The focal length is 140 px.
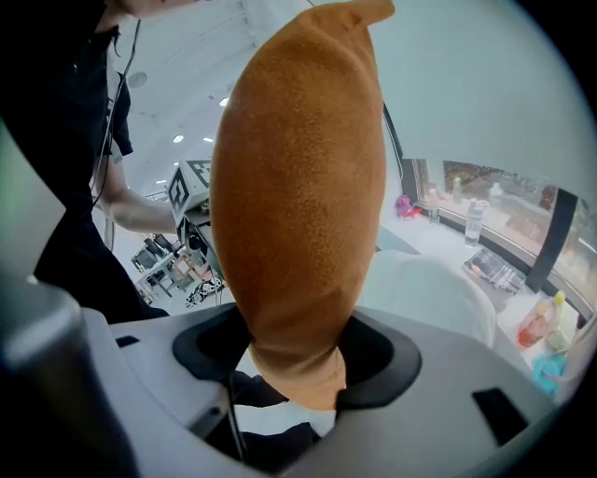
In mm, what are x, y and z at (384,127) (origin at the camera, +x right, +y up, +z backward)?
(582, 720, -700)

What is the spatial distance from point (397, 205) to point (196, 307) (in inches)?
115.09

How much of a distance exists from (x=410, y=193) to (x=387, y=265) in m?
0.660

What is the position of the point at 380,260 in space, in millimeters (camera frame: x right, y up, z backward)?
(428, -125, -654)

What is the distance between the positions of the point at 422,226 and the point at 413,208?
0.185m

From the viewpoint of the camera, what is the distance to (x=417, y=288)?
43.5 cm

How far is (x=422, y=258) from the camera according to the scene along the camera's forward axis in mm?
473

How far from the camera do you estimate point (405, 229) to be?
782 millimetres

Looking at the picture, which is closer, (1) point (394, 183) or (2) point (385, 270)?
(2) point (385, 270)

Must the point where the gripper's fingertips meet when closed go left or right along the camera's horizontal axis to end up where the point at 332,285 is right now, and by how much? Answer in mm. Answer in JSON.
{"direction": "right", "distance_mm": 26}

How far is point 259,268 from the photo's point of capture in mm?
69

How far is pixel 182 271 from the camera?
1945 millimetres

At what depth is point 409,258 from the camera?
543mm

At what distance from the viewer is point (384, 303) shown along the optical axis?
0.579 m

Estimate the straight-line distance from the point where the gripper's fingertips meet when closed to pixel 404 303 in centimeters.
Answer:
63.5

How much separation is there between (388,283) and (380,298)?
0.088 m

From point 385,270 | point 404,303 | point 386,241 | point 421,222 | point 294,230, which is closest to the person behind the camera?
point 294,230

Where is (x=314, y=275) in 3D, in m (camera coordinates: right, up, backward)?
(0.009, -0.020, -0.069)

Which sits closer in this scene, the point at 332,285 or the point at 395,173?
the point at 332,285

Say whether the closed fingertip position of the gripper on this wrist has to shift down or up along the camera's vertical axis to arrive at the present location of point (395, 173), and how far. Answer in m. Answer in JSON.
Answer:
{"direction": "up", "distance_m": 0.498}

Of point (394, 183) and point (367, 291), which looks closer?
point (367, 291)

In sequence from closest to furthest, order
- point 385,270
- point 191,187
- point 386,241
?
point 191,187
point 385,270
point 386,241

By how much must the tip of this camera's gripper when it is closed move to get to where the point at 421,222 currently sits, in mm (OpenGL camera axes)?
(820, 143, -634)

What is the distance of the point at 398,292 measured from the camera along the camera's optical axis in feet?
1.751

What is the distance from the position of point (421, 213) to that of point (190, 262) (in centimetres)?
317.5

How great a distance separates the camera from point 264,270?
69 mm

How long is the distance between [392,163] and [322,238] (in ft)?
3.615
